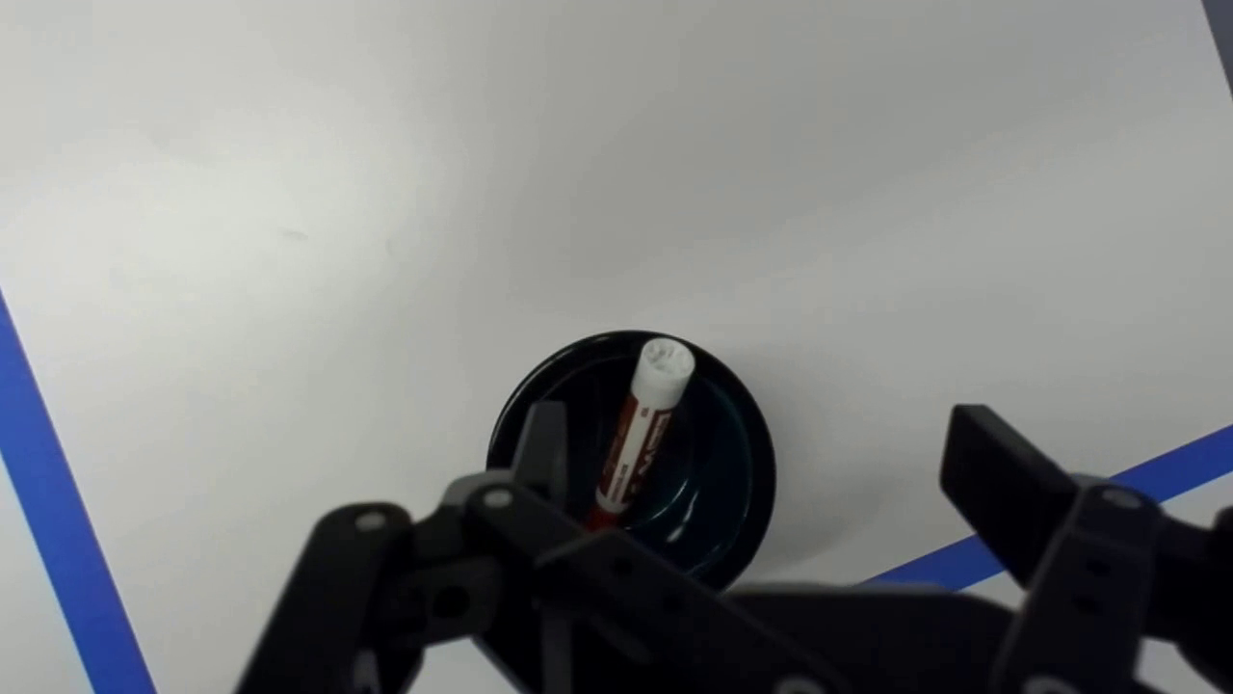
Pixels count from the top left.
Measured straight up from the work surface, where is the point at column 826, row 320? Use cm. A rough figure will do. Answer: 0
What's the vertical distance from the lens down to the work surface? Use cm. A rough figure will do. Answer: 34
